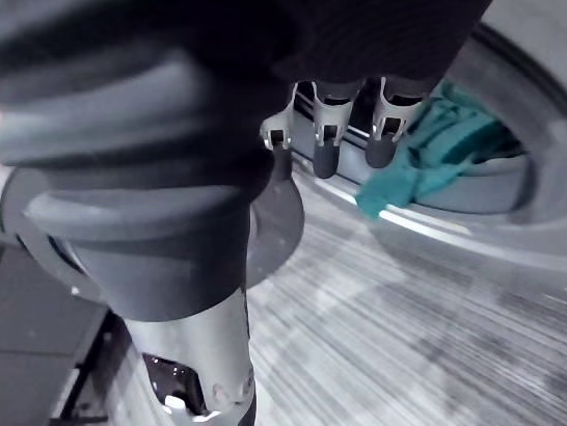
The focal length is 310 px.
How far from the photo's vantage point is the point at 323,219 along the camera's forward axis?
2.784ft

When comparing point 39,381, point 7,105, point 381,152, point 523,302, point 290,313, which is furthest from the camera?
point 39,381

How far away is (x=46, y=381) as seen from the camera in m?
1.121

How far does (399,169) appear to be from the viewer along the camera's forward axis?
0.361 metres

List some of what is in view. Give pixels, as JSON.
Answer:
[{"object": "teal cloth", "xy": [435, 154]}]

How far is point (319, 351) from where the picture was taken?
0.711m

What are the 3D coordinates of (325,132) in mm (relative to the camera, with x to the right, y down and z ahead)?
(19, -36, 144)

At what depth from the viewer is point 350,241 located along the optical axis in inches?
30.20

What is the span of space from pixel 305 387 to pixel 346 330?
0.167 metres

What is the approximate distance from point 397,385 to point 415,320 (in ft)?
0.421

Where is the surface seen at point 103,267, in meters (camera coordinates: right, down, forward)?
(-0.030, 0.009, 0.051)

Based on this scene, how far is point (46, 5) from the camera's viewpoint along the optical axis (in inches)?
1.25

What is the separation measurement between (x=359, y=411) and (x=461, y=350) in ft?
0.766

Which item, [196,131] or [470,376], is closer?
[196,131]

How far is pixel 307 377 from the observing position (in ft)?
2.314

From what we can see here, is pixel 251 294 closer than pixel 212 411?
No

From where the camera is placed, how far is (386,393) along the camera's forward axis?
1.905ft
